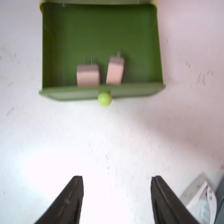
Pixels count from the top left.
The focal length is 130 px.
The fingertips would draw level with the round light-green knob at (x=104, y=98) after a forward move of 13 cm.
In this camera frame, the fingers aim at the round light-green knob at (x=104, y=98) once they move up.
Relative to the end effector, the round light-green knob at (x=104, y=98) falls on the left.
